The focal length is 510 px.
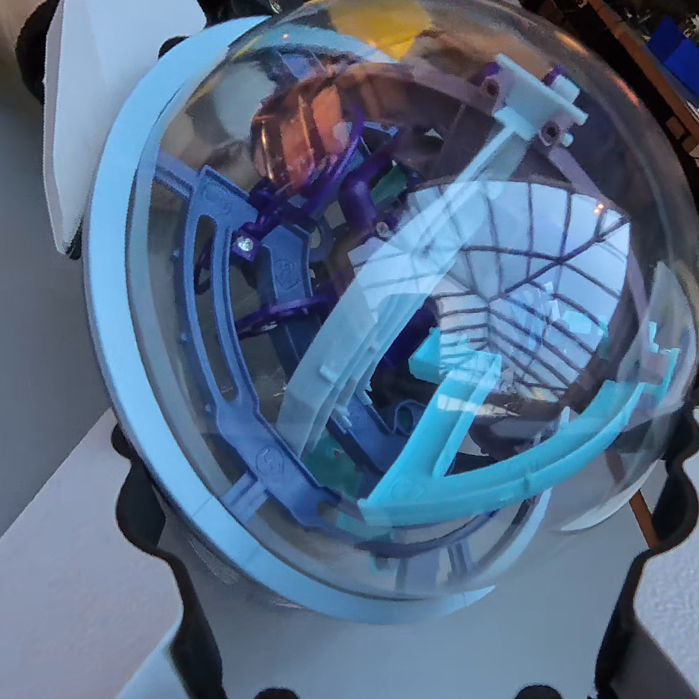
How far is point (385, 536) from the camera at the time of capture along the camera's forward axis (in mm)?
102

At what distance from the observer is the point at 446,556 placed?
0.105 metres

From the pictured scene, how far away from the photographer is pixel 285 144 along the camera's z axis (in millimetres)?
114

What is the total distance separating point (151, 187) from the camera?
114mm

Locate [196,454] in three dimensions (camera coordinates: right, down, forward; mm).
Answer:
(-28, 22, 102)

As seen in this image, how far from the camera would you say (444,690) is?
7.57 inches

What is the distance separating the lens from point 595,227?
4.04 inches

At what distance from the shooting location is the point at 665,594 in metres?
0.063

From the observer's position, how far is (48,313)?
0.745 feet

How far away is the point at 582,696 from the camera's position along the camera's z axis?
0.215m
